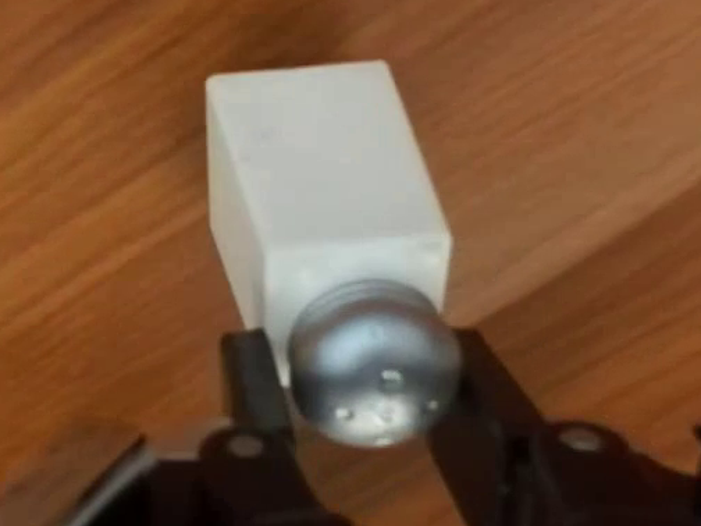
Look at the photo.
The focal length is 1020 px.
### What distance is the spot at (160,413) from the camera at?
24.3 centimeters.

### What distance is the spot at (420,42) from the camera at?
21.2 centimeters.

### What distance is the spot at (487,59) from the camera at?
21.6 centimeters.

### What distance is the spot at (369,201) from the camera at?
15.9 centimeters.

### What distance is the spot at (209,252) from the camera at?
22.5 centimeters.

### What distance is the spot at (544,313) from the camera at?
24.8 centimeters.

